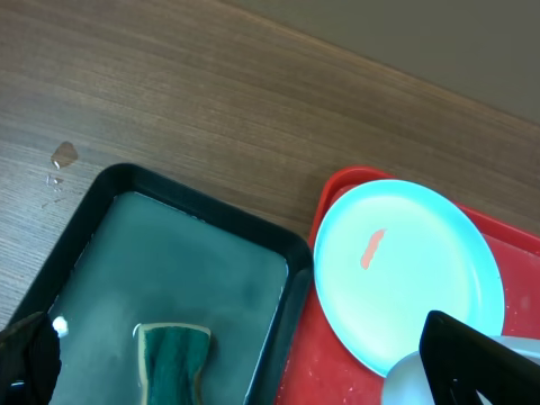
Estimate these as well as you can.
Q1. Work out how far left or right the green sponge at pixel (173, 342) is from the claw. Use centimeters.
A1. 4.9 cm left.

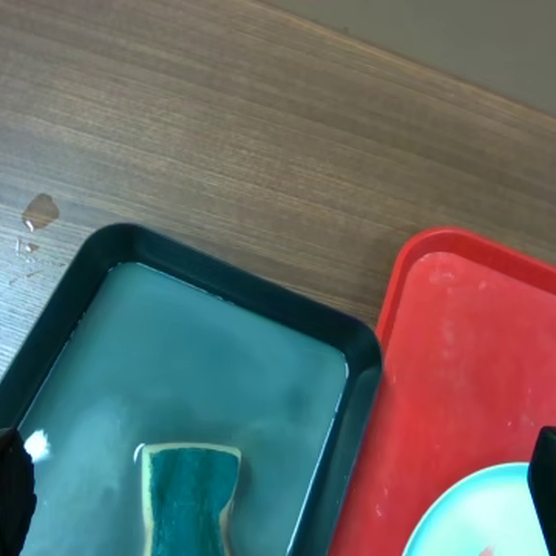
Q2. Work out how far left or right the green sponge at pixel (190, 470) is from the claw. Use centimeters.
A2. 4.8 cm left.

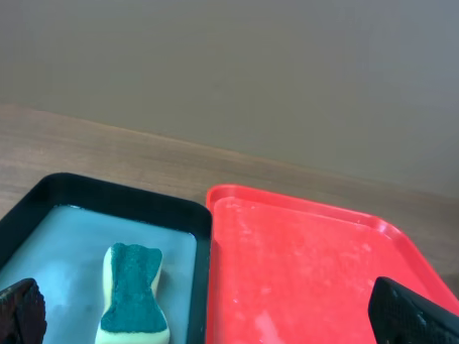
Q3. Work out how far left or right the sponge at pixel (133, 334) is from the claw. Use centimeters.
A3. 5.2 cm left.

